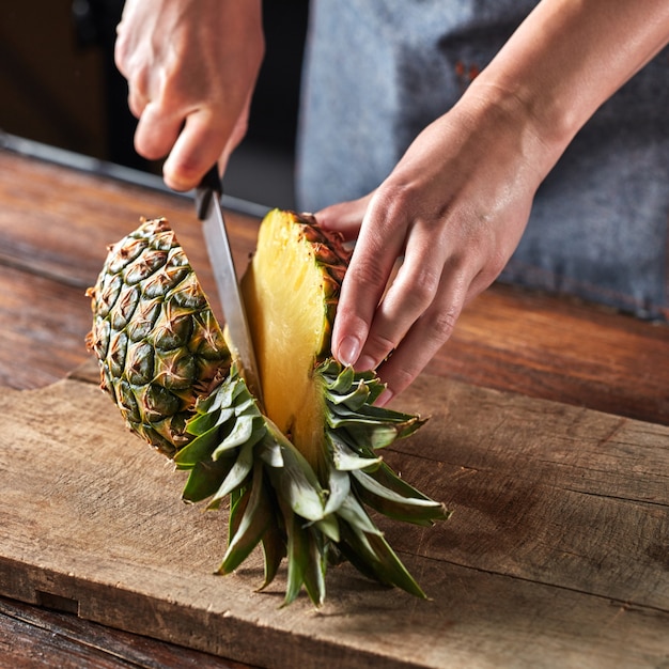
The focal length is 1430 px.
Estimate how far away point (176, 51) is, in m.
0.849
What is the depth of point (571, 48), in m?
0.727
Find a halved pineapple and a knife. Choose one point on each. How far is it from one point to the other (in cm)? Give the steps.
Halved pineapple: at (226, 425), depth ≈ 64.4 cm
Knife: at (226, 276), depth ≈ 77.7 cm
Difference across the image ≈ 7.3 cm
Depth difference = 77.7 − 64.4 = 13.3 cm
Total distance = √(difference across the image² + depth difference²) = √(7.3² + 13.3²) = 15.2 cm
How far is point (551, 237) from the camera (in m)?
0.960
